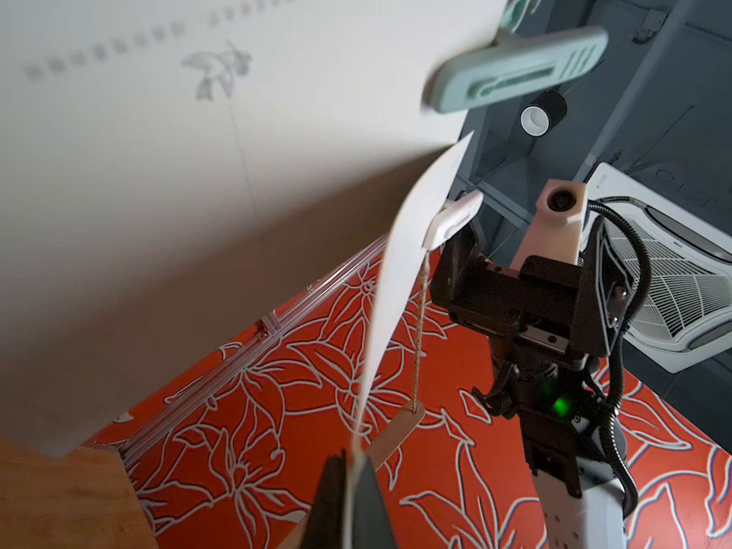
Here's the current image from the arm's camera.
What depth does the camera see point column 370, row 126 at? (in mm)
90 millimetres
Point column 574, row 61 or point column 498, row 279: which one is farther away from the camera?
point column 498, row 279
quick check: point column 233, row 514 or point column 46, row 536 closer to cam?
point column 46, row 536
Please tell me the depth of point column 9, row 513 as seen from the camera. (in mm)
435 millimetres
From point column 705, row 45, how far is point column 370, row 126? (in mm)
2724 millimetres
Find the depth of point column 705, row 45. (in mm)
1920 millimetres
